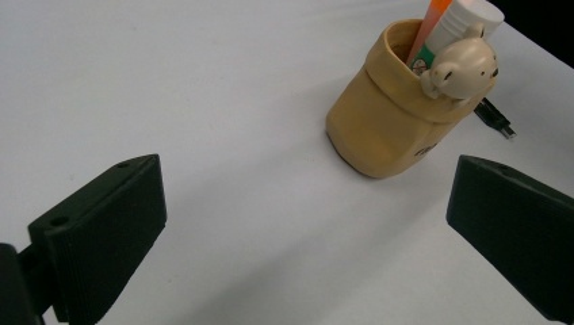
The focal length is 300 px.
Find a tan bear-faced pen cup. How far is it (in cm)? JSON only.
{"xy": [389, 123], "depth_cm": 16.8}
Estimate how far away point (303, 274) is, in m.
0.159
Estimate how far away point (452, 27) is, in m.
0.144
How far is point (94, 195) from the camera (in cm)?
6.5
